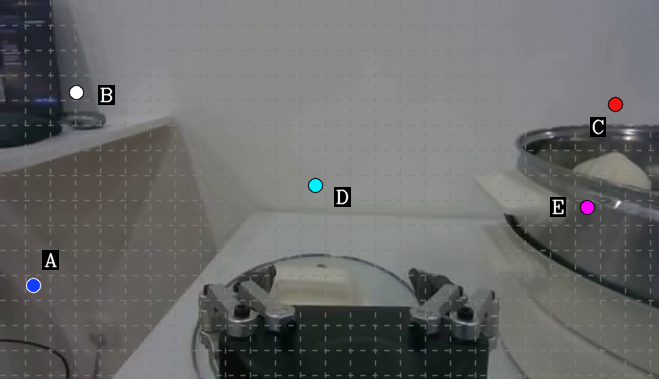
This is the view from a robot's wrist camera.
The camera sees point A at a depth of 91 centimeters.
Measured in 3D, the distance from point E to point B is 86 centimeters.
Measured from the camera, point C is 55 centimeters away.
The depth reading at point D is 68 centimeters.
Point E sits 23 centimeters from the camera.
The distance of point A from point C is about 138 centimeters.
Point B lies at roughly 69 centimeters from the camera.
